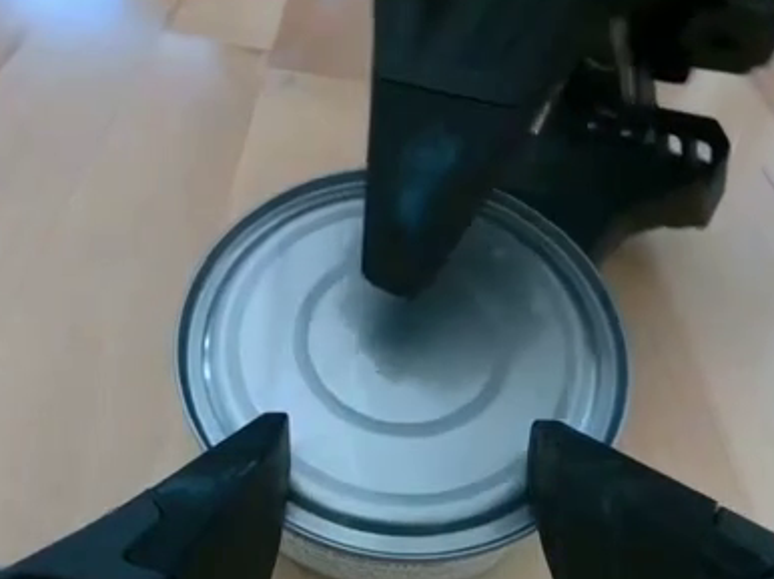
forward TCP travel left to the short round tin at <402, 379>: 7 millimetres
